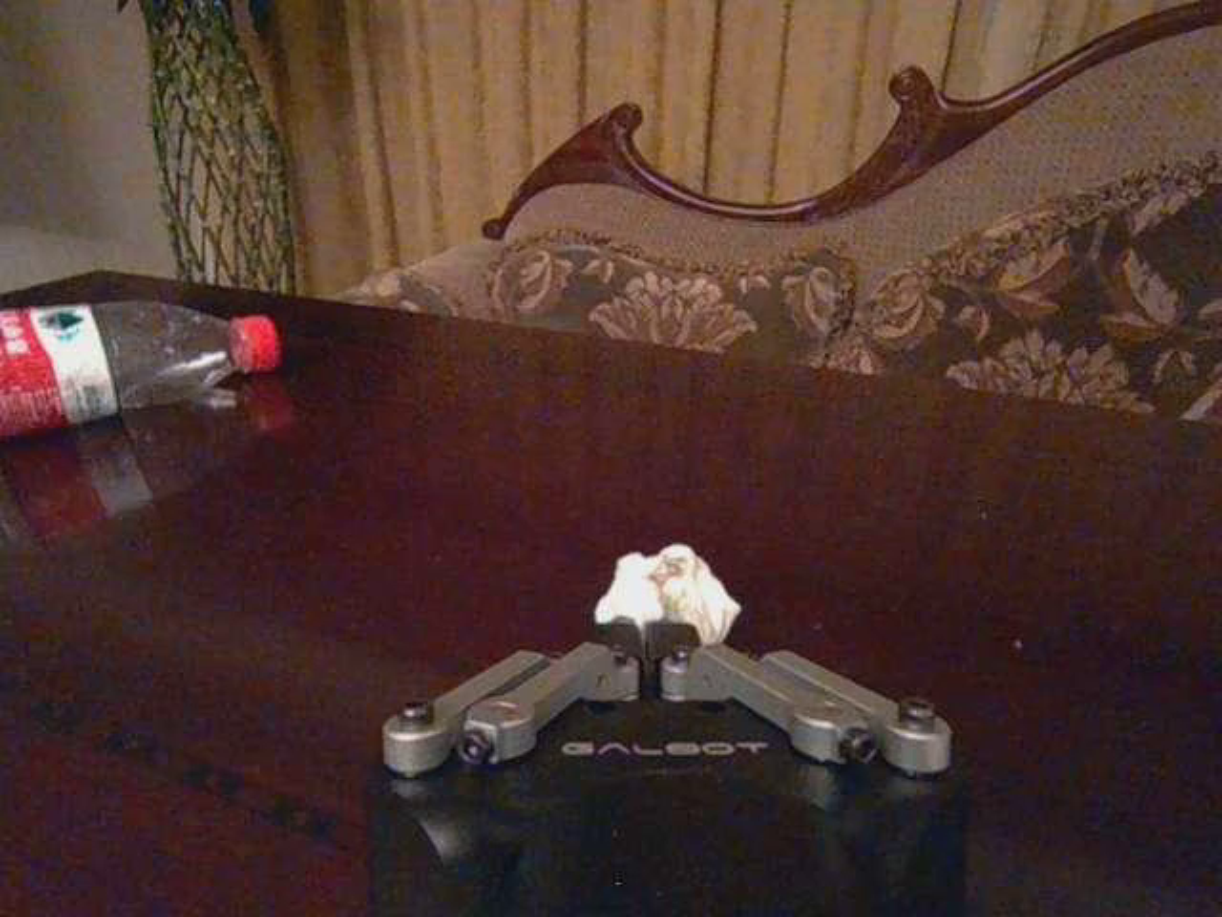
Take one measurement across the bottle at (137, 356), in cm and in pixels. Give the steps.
True size ≈ 5.5 cm
Opposite edges: (133, 303), (141, 406)
Apparent size = √((141 - 133)² + (406 - 303)²) = 103 px
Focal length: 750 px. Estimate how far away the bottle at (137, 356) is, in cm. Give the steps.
Depth = focal length · true size / apparent size = 750 · 5.5 / 103 = 40.0 cm
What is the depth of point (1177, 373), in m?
1.13
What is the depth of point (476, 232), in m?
2.40
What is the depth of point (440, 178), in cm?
235.7
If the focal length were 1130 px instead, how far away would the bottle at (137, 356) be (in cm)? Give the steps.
Depth = focal length · true size / apparent size = 1130 · 5.5 / 103 = 60.3 cm
